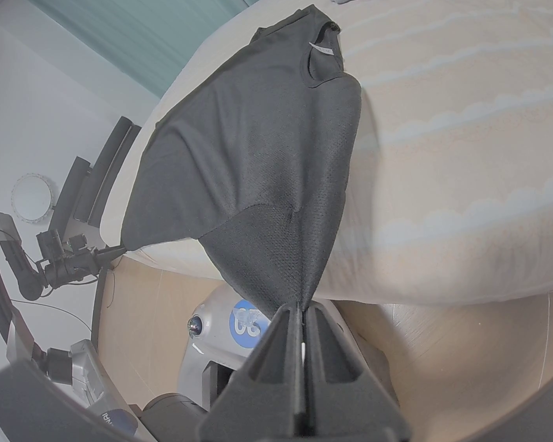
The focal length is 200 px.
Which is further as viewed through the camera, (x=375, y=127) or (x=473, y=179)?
(x=375, y=127)

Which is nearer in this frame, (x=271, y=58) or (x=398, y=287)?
(x=398, y=287)

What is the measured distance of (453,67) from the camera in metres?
0.109

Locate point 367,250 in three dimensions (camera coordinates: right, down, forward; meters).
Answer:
(0.060, 0.021, 0.127)

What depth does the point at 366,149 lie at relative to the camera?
0.474 ft

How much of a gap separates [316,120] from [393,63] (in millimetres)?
110

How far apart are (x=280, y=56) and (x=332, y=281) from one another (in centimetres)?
32.9

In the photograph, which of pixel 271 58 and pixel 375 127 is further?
pixel 271 58

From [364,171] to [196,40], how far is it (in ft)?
7.004

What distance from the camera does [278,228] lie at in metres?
0.154

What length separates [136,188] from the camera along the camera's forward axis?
434mm

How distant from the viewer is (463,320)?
32.0 centimetres

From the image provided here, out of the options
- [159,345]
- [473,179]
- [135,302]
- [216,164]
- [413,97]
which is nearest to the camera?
[473,179]

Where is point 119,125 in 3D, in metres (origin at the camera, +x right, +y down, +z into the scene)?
(-1.782, -1.001, 1.802)

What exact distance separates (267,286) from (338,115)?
0.143 m

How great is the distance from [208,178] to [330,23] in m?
0.301

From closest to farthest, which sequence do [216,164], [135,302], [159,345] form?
[216,164]
[159,345]
[135,302]

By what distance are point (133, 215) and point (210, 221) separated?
30.4 centimetres

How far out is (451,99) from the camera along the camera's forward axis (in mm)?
108

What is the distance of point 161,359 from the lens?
91.5cm

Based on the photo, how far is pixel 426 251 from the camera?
4.11 inches

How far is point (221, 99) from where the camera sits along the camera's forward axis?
1.011ft

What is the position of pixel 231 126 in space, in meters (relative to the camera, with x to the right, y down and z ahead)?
(-0.064, -0.127, 0.257)
